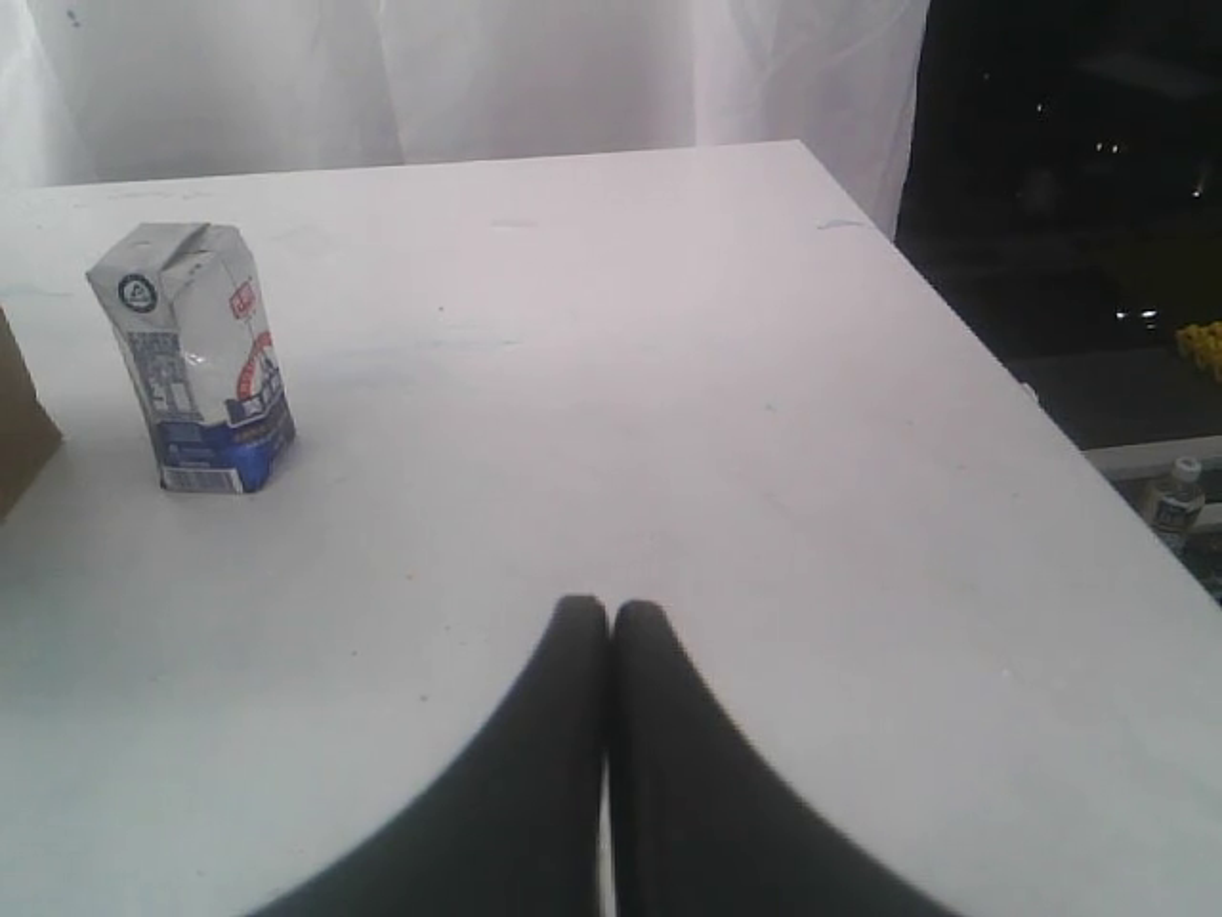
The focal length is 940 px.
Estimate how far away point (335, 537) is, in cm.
37.4
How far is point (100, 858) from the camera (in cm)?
26.9
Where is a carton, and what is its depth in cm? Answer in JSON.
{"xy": [193, 362], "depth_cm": 36.3}
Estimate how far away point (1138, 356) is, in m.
2.30
